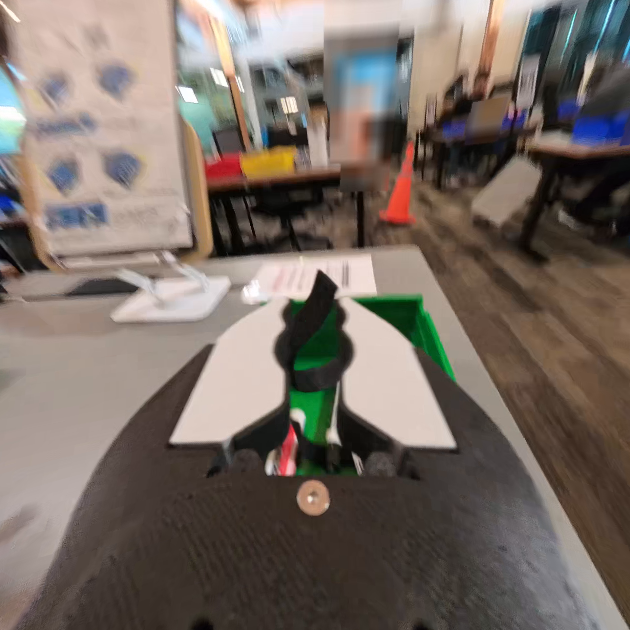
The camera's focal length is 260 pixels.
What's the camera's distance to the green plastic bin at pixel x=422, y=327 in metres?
0.31
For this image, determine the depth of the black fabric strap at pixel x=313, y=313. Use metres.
0.14
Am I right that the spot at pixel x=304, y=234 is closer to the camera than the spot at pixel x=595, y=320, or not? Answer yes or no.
no
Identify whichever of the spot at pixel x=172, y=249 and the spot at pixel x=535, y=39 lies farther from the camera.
spot at pixel x=535, y=39
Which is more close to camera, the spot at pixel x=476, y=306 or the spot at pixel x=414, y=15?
spot at pixel x=476, y=306
